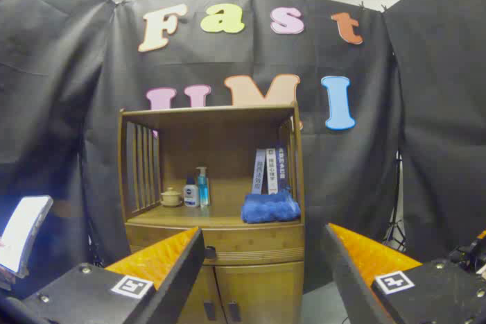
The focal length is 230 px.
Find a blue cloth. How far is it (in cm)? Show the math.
Pixel: (267, 207)
Endpoints: (241, 211), (297, 203)
Apparent size = √((297 - 241)² + (211 - 203)²) = 57 px
Real size ≈ 17.2 cm
Depth = focal length · real size / apparent size = 230 · 17.2 / 57 = 69.4 cm
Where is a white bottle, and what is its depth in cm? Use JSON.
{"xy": [190, 191], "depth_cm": 90.2}
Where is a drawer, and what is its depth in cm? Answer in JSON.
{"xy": [263, 245], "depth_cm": 61.4}
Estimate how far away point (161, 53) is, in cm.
102.7
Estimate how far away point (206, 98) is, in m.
1.042
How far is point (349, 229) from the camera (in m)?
1.097
